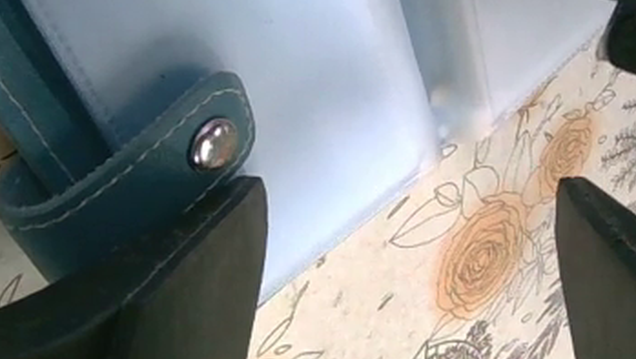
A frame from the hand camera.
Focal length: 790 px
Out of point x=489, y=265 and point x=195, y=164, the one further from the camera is point x=489, y=265.
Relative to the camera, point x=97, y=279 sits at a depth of 0.10 m.
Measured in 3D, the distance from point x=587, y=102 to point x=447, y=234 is 0.06 m.
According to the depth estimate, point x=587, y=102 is 0.23 m from the camera.
